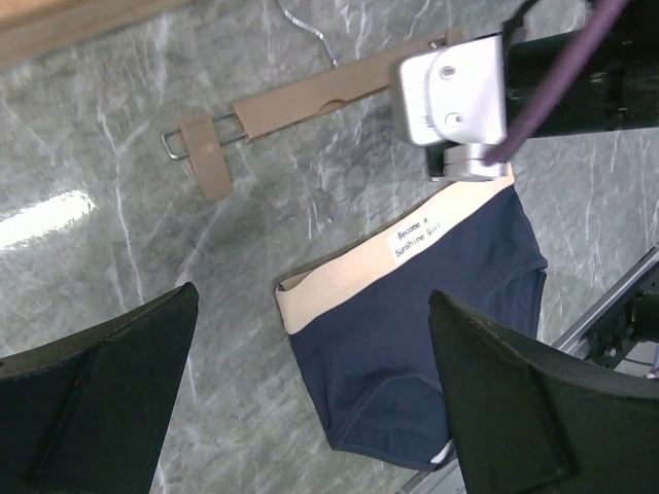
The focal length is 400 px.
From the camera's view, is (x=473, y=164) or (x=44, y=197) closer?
(x=473, y=164)

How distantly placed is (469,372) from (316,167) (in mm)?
236

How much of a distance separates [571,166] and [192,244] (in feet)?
1.441

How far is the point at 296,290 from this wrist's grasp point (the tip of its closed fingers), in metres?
0.145

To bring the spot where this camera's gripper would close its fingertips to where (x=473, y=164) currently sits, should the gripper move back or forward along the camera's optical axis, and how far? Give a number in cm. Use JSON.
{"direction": "forward", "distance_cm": 3.1}

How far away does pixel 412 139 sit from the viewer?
180 millimetres

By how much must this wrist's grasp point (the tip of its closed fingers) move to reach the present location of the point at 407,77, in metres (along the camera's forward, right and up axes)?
(0.022, 0.040, 0.091)

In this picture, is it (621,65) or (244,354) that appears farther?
(244,354)

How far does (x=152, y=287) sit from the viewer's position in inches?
10.40

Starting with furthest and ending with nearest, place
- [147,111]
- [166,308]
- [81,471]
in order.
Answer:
[147,111] > [166,308] > [81,471]

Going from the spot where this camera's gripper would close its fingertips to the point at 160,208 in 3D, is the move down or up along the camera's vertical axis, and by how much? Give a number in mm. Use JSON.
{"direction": "up", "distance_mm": 45}

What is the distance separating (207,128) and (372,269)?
0.167m

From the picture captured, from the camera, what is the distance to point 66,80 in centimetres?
23.7

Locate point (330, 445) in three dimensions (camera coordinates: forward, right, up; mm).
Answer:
(326, 2, -159)

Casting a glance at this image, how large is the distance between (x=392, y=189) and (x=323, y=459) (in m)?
0.234

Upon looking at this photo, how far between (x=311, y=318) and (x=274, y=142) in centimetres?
13.5

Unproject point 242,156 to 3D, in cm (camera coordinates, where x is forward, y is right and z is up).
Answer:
(28.9, -6.1, 6.6)

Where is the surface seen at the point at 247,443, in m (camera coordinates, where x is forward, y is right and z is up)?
(0.299, -0.060, -0.145)

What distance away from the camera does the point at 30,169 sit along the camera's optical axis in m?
0.231

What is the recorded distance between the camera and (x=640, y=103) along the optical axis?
196 millimetres

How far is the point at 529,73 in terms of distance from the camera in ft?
0.701

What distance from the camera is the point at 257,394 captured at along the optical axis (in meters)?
0.301

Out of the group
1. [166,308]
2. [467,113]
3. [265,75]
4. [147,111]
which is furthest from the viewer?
[265,75]

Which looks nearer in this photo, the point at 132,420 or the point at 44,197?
the point at 132,420

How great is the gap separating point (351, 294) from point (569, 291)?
0.312 m

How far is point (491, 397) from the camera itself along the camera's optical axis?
0.300 ft

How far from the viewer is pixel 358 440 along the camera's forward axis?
33.6 centimetres
